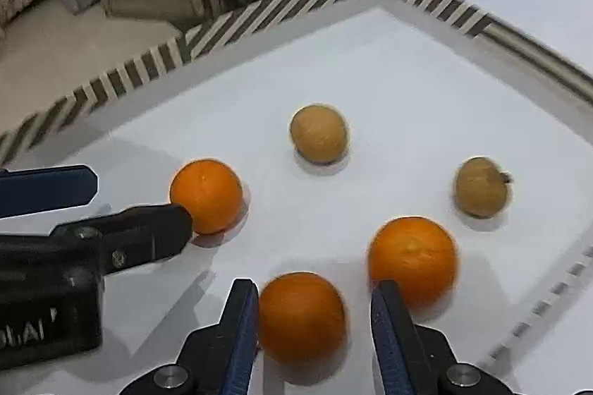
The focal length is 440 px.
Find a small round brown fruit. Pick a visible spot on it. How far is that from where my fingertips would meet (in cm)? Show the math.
Where the fingertips would meet: at (310, 304), depth ≈ 12.9 cm
Small round brown fruit: at (481, 187), depth ≈ 16.5 cm
Ahead = object depth - fingertip depth = 16.5 - 12.9 = 3.6 cm
Right of the fingertips ≈ 6.9 cm
Down from the fingertips ≈ -3.5 cm
Distance = √(ahead² + right² + down²) = √(3.6² + 6.9² + (-3.5)²) = 8.5 cm
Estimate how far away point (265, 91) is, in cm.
24.9
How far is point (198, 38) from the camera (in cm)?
24.1
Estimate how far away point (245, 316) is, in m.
0.104
